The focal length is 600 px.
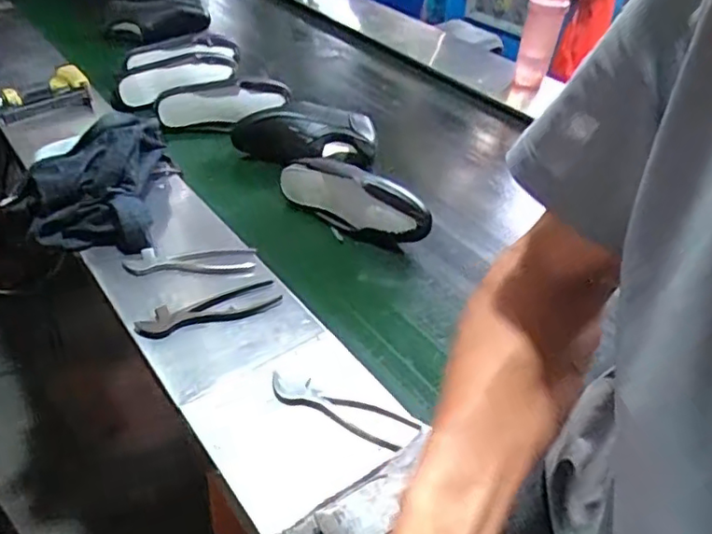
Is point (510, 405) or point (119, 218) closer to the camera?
point (510, 405)

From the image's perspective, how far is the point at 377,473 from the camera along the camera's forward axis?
628 millimetres

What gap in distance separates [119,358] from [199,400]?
91.9 centimetres

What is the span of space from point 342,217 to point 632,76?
73.1 cm

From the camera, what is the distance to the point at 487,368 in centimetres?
36.9

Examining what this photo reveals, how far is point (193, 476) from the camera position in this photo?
4.625ft

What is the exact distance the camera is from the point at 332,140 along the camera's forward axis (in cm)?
117.5

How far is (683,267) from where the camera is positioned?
25.8 centimetres

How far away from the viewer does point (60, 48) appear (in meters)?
1.52

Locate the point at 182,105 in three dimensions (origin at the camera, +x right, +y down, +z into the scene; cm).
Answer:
(-36.3, -33.8, 123.4)

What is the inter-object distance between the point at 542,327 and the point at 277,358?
449mm

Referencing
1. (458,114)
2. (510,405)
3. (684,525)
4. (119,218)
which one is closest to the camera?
(684,525)

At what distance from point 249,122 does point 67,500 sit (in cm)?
93.9

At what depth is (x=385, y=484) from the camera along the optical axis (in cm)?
60.0

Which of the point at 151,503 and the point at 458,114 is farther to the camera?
the point at 458,114

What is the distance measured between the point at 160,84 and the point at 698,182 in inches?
49.14

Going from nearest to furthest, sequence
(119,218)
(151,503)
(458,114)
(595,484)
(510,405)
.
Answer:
1. (510,405)
2. (595,484)
3. (119,218)
4. (151,503)
5. (458,114)

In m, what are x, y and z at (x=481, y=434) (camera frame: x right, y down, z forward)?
(0.071, 0.095, 0.342)

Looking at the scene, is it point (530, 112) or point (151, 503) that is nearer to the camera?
point (151, 503)

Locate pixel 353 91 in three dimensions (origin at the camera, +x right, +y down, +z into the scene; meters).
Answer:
(-0.008, -0.440, 1.502)

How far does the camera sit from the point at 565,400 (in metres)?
0.38

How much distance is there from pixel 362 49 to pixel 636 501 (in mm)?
1537

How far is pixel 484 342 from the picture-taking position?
1.261ft
